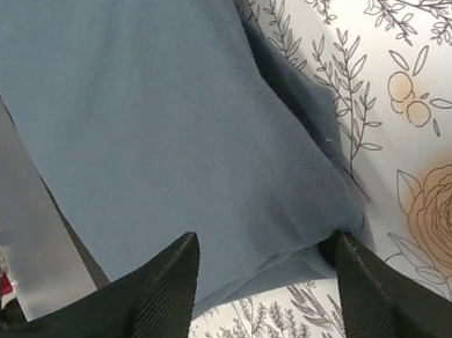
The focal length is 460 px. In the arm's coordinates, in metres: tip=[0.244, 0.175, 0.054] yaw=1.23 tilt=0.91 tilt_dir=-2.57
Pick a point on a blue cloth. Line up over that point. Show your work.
Blue cloth: pixel (158, 134)
Going straight down, the gripper lands at: (299, 226)
Gap right in the image ≈ -0.079 m
Gap up in the image ≈ 0.020 m
Image right, in the arm's axes = (cos(yaw), sin(yaw)) = (cos(1.23), sin(1.23)) = (0.334, 0.942)
Image up, in the arm's axes = (-sin(yaw), cos(yaw)) = (-0.942, 0.334)
Move = gap right × image right + gap up × image up = -0.079 × (0.334, 0.942) + 0.020 × (-0.942, 0.334) = (-0.045, -0.068) m
Goal = tip + move = (0.244, 0.175) + (-0.045, -0.068) = (0.199, 0.107) m
Distance to move = √((-0.045)² + (-0.068)²) = 0.082 m
Lined up before moving (within 0.02 m)? 0.082 ≥ 0.02, so no
